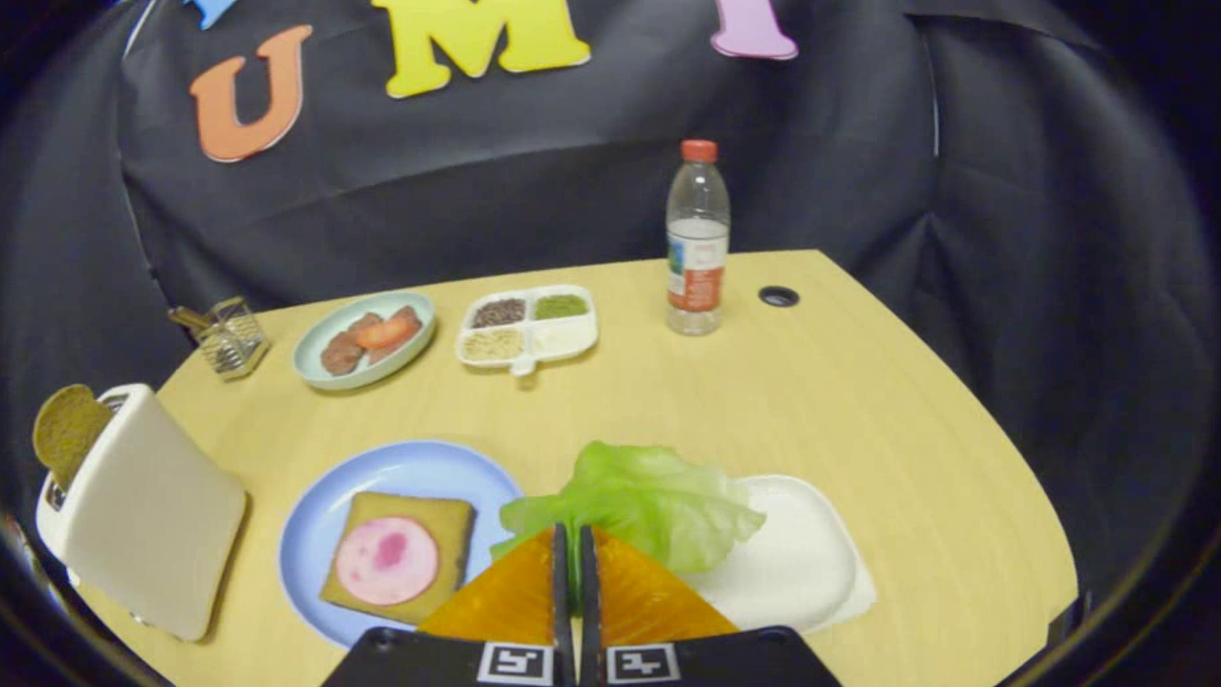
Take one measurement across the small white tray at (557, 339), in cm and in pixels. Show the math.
Actual span ≈ 16.9 cm
Edges: (455, 341), (596, 322)
Apparent span = √((596 − 455)² + (341 − 322)²) = 142 px
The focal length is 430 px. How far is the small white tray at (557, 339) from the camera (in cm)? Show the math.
Depth = focal length × actual span ÷ apparent span = 430 × 16.9 ÷ 142 = 51.2 cm
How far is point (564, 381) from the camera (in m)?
0.43
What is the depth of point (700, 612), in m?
0.08
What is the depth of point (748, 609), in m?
0.19
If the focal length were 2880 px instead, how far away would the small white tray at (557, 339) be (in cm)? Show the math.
Depth = focal length × actual span ÷ apparent span = 2880 × 16.9 ÷ 142 = 342.8 cm
